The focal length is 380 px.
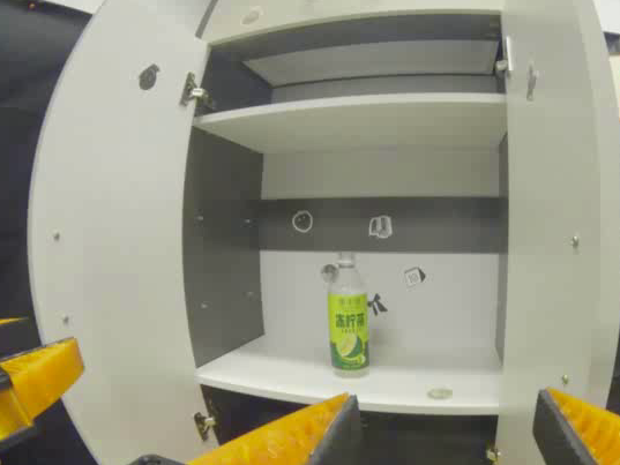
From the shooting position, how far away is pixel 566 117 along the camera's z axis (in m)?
0.18

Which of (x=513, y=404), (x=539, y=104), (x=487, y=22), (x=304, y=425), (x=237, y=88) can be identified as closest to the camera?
(x=304, y=425)

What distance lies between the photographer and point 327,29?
1.651ft

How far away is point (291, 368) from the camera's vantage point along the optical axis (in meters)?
0.57

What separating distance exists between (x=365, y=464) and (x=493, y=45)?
2.873 ft

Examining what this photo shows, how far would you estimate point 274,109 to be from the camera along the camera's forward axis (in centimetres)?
51.2

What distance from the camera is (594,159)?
140 millimetres

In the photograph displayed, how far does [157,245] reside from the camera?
0.51 metres

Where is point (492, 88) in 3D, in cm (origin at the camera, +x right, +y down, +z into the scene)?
(32.6, -32.7, 60.0)

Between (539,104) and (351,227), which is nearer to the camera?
(539,104)

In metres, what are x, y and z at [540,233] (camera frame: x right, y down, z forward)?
(0.176, -0.001, 0.244)

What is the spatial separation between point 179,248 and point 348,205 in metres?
0.33

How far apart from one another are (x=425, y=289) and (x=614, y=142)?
55.2cm

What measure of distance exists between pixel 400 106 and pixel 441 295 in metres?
0.39

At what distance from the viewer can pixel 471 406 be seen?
38.0cm

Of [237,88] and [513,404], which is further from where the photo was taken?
[237,88]

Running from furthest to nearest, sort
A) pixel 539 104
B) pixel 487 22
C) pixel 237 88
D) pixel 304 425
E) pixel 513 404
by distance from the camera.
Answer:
pixel 237 88
pixel 487 22
pixel 513 404
pixel 539 104
pixel 304 425

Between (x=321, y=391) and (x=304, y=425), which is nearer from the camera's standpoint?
(x=304, y=425)

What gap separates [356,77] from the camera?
0.71 metres

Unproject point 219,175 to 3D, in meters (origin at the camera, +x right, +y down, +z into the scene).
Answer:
(-0.166, -0.112, 0.644)

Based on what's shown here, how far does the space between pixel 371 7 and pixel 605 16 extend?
96.1 cm

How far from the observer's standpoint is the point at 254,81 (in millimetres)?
704

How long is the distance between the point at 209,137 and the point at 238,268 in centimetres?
27.2
